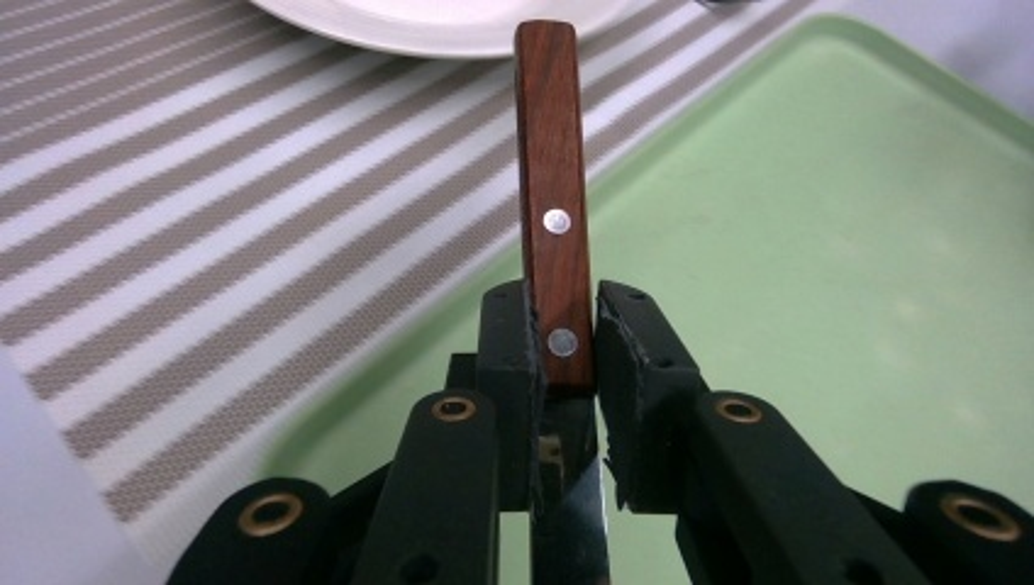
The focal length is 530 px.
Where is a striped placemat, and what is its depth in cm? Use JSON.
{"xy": [259, 171], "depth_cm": 20.2}
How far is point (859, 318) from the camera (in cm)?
20.7
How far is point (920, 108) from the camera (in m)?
0.277
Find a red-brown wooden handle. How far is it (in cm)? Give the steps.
Location: (554, 237)
Edges: (523, 211), (584, 207)
Size in the image = sqrt((584 - 523)^2 + (211 - 207)^2) = 61 px
Physical size ≈ 1.2 cm
Depth = focal length * physical size / size in the image = 530 * 1.2 / 61 = 10.4 cm
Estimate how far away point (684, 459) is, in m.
0.073
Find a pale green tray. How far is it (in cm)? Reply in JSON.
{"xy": [813, 215], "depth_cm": 22.9}
